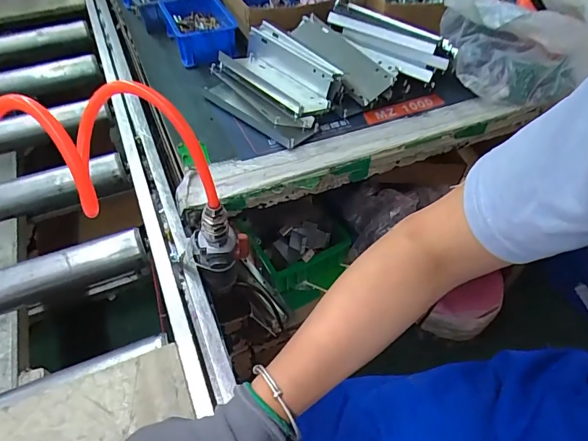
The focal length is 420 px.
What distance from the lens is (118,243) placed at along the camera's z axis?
1.627 feet

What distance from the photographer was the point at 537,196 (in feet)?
0.832

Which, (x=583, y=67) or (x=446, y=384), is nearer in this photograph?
(x=446, y=384)

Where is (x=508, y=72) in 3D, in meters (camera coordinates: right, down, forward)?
(0.294, -0.203, 0.582)

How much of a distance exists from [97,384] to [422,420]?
0.330 meters

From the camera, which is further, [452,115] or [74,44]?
[74,44]

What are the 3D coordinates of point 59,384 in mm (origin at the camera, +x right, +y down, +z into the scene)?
(-207, 145, 374)

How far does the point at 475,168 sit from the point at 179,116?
0.688 feet

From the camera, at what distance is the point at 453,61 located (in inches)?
24.28

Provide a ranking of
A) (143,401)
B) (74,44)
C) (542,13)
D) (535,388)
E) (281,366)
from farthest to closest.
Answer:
(74,44)
(542,13)
(535,388)
(143,401)
(281,366)

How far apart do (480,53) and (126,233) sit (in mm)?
544

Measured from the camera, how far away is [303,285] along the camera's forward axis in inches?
33.71

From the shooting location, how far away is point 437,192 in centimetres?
93.8

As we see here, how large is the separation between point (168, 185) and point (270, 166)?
131 mm

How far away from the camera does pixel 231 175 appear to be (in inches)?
19.92

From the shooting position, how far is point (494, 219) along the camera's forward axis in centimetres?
28.0

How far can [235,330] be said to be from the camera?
703 mm

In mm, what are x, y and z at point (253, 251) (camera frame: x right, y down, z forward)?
(-81, 62, 851)

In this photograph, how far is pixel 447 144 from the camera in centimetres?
58.1

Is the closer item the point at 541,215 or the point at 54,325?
the point at 541,215

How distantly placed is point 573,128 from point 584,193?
0.119 ft

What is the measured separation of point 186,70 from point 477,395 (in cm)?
61.3

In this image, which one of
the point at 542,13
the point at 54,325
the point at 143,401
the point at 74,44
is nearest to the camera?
the point at 143,401
